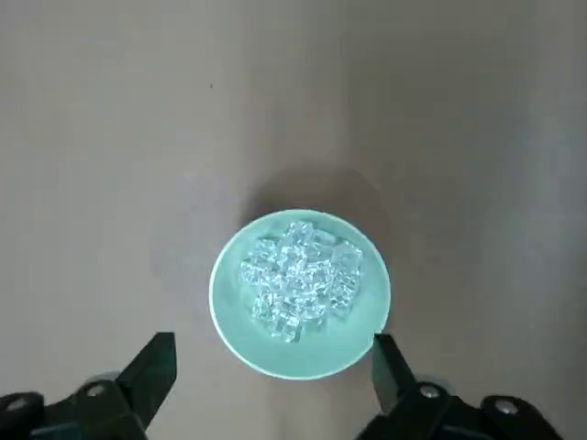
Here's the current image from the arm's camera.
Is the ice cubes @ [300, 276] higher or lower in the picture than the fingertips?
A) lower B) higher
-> B
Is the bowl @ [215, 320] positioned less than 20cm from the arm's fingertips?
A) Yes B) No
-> A
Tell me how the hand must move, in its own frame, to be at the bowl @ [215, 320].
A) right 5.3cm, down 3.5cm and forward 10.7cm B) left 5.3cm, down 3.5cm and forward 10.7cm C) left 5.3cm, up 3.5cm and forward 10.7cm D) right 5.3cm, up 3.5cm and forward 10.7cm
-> B
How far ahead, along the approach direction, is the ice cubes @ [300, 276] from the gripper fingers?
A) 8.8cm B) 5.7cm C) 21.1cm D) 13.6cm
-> D
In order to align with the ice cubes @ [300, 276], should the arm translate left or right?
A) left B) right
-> B
